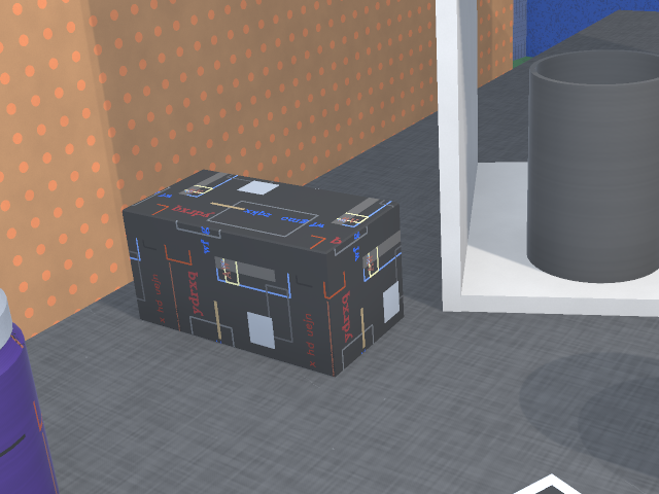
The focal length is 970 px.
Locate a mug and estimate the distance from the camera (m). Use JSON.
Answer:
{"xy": [599, 164], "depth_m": 0.510}

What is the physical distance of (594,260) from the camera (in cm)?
53.3

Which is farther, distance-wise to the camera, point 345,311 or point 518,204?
point 518,204

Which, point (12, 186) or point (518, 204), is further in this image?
point (12, 186)

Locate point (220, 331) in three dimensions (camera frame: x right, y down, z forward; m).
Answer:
(-0.059, 0.046, 0.521)

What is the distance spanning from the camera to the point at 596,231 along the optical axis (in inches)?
20.71

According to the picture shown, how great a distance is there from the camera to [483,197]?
26.18 inches

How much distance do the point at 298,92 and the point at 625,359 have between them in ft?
1.796

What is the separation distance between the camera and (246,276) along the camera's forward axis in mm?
493

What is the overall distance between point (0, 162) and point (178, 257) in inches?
9.28

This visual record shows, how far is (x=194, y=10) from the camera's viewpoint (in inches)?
32.13

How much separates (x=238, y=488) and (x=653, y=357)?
0.713ft

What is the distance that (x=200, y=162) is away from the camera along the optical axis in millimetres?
858

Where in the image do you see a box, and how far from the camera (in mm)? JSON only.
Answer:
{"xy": [268, 267], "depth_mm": 482}

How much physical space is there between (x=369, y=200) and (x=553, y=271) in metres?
0.117

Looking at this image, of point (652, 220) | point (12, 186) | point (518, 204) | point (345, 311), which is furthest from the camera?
point (12, 186)

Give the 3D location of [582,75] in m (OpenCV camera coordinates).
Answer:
(0.146, -0.099, 0.565)

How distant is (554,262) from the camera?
0.547 m

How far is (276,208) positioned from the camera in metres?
0.513
